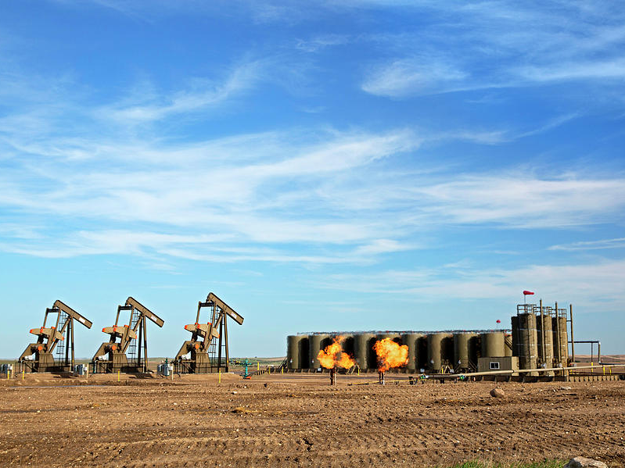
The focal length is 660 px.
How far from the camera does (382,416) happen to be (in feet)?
93.5

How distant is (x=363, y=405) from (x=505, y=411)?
7328 millimetres

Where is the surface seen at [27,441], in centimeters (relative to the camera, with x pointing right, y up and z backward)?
(-946, -689, -2190)

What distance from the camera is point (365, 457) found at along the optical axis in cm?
1865

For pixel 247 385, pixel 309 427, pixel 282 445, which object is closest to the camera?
pixel 282 445

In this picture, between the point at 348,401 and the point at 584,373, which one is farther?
the point at 584,373

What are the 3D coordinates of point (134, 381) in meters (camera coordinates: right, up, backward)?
(-16.56, -13.79, -61.54)

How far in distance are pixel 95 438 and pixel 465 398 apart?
73.0ft

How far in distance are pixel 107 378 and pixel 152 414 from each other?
38758mm

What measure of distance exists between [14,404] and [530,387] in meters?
35.4

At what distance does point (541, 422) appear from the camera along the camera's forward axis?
2617cm

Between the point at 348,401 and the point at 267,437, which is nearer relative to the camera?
the point at 267,437

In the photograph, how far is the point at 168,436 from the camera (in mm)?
22676

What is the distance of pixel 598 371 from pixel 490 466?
222 feet

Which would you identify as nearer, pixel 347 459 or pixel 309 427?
pixel 347 459

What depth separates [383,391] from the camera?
4465 cm

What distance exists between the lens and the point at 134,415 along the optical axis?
29535mm

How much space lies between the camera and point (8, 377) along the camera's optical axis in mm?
67645

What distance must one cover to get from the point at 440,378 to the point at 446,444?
1595 inches

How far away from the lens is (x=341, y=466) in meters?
17.4

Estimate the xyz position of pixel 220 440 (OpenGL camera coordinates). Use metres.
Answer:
(-3.02, -6.75, -21.58)

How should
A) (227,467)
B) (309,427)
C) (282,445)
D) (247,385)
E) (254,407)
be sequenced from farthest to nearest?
(247,385) > (254,407) > (309,427) > (282,445) > (227,467)

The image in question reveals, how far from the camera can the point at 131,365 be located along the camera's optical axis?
250 ft
